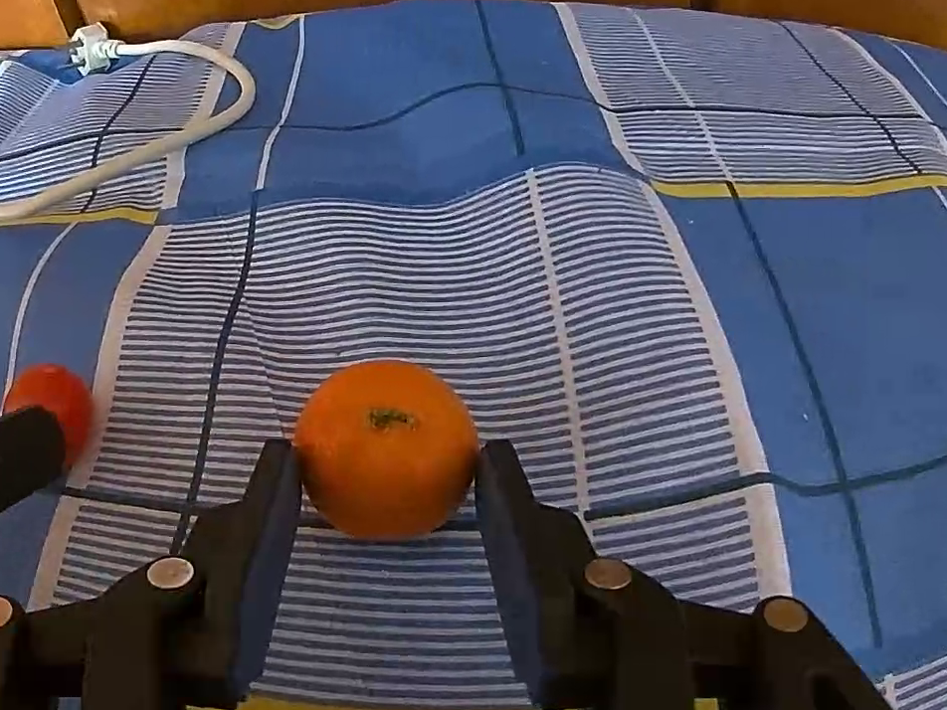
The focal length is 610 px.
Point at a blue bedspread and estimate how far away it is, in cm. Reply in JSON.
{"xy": [828, 319], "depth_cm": 14.2}
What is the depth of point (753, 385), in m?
0.134
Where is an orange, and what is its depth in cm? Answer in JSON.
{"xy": [386, 441], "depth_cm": 10.9}
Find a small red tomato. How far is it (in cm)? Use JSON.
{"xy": [49, 387], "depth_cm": 14.3}
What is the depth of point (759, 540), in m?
0.104
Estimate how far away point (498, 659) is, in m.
0.104
